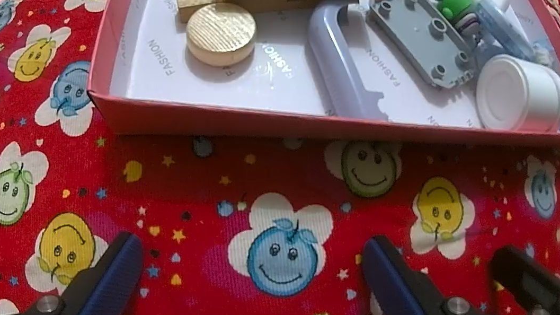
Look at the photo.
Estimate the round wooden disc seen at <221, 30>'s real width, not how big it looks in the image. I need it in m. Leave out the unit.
0.030
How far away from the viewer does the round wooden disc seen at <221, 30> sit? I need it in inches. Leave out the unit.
5.2
